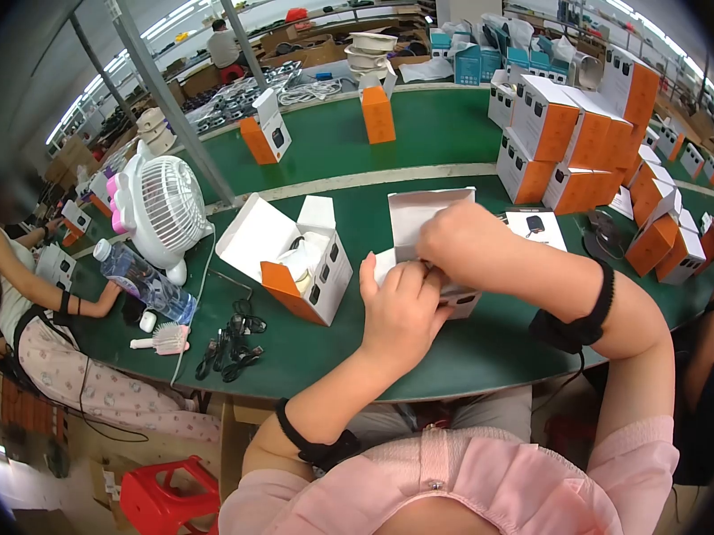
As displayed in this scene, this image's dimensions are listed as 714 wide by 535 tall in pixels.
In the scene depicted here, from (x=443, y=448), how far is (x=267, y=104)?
700 millimetres

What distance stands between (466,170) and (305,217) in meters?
0.356

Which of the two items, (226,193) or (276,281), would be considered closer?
(276,281)

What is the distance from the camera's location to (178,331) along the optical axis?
1.381 feet

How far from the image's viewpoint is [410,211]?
28.7 centimetres

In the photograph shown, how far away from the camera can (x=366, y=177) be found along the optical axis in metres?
0.541

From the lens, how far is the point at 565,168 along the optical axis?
1.116 feet

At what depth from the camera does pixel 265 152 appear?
2.005ft

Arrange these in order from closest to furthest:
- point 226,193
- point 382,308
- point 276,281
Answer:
point 382,308
point 276,281
point 226,193

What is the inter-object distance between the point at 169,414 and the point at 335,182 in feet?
2.747

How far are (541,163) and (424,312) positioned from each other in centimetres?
33.9

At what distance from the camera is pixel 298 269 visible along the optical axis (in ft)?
1.062

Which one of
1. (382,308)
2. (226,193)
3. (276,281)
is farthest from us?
(226,193)

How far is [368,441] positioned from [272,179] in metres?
0.674

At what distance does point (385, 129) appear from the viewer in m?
0.567

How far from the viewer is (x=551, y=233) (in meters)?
0.387

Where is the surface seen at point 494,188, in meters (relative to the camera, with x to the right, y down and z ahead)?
(0.367, -0.211, 0.646)

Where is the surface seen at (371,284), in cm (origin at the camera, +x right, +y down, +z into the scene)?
(1.5, 1.8, 28.7)

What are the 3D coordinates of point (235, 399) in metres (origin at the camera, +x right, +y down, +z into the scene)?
(-0.383, 0.419, 0.738)

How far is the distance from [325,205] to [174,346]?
38.2cm

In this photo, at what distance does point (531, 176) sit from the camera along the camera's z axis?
38.1 centimetres
